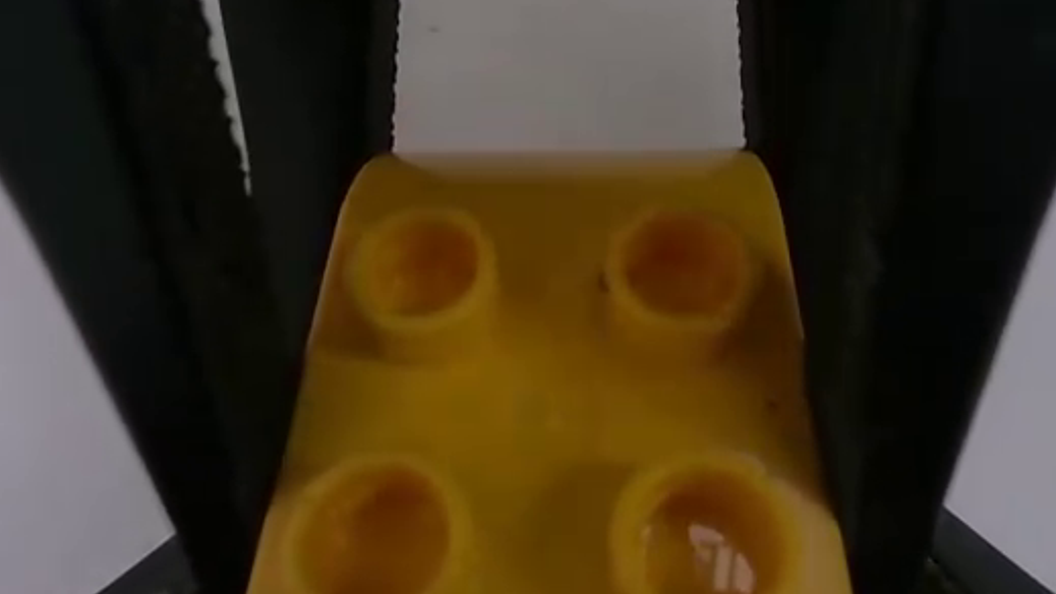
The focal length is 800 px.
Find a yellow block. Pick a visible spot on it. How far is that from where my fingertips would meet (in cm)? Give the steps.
Where the fingertips would meet: pixel (566, 491), depth ≈ 9.5 cm
Yellow block: pixel (552, 479), depth ≈ 5.6 cm
Ahead = object depth - fingertip depth = 5.6 - 9.5 = -3.9 cm
Right of the fingertips ≈ -0.1 cm
Down from the fingertips ≈ -1.5 cm
Total distance = sqrt(ahead^2 + right^2 + down^2) = sqrt((-3.9)^2 + (-0.1)^2 + (-1.5)^2) = 4.2 cm
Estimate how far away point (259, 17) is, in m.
0.077
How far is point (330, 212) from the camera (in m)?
0.075
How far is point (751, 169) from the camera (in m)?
0.072
